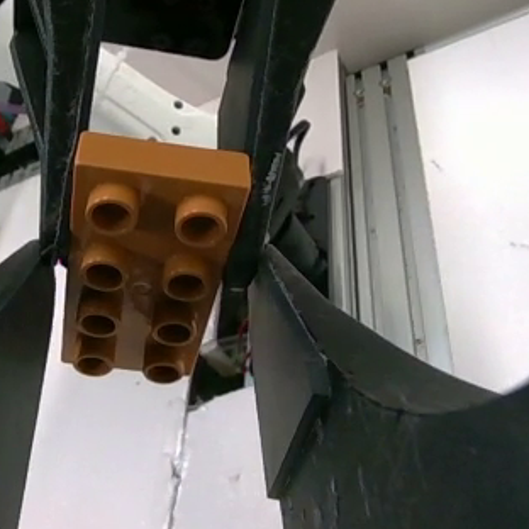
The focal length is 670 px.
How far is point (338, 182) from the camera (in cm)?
61.9
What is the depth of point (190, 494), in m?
0.497
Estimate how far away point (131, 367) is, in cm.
15.3
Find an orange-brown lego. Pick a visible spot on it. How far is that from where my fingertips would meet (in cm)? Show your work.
Where the fingertips would meet: pixel (149, 257), depth ≈ 14.9 cm
Orange-brown lego: pixel (155, 206), depth ≈ 12.2 cm
Forward = object depth - fingertip depth = 12.2 - 14.9 = -2.7 cm
Right of the fingertips ≈ 0.2 cm
Down from the fingertips ≈ -1.3 cm
Total distance = sqrt(forward^2 + right^2 + down^2) = sqrt((-2.7)^2 + 0.2^2 + (-1.3)^2) = 3.0 cm
